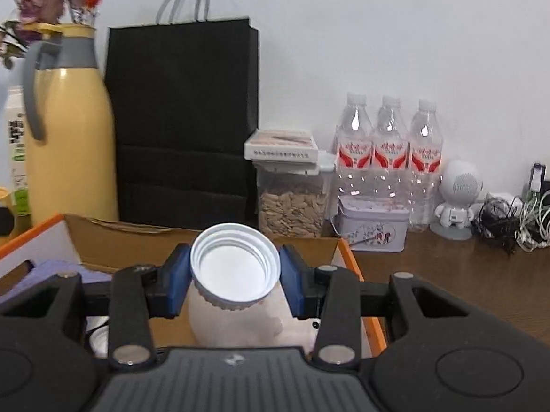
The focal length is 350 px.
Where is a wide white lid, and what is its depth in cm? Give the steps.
Pixel: (233, 260)
Edge pixels: (191, 266), (280, 266)
Apparent size = 280 - 191 = 89 px
Actual size: about 3.1 cm
Depth = focal length * actual size / apparent size = 350 * 3.1 / 89 = 12.2 cm
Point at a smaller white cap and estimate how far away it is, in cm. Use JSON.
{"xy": [353, 99], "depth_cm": 54.0}
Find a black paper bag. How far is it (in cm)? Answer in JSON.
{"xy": [181, 84], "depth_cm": 51.5}
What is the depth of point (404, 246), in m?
0.487
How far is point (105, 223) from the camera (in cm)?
37.8
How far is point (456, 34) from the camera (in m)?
0.503
